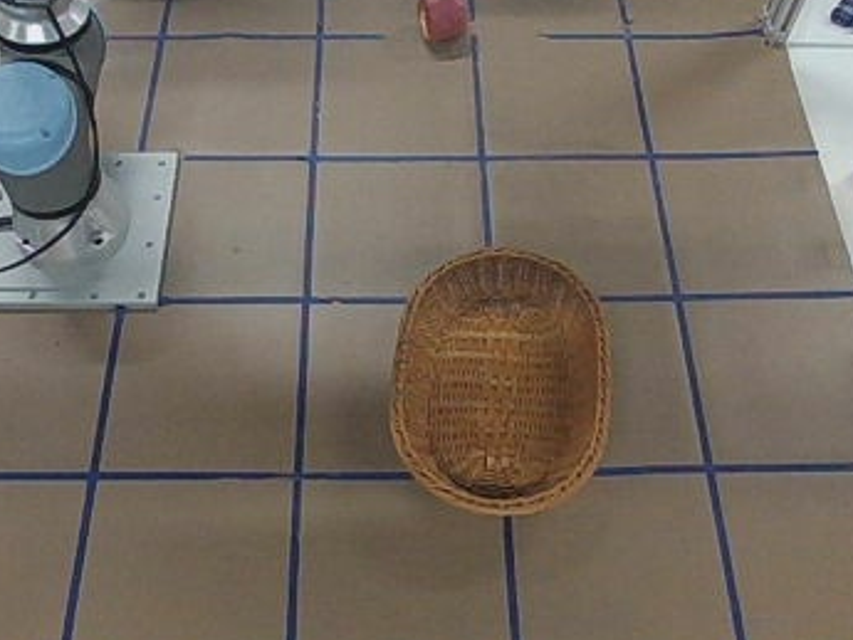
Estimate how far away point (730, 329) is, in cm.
115.3
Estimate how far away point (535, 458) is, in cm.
105.4
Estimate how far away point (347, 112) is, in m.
1.344
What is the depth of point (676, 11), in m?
1.446
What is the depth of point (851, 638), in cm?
96.5
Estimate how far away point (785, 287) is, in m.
1.184
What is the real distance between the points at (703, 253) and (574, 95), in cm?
32.0
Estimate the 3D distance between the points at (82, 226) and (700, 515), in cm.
82.2
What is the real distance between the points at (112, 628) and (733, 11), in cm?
126.9
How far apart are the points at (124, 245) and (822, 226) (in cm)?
93.4
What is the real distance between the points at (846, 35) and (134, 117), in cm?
116.7
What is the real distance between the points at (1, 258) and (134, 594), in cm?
49.1
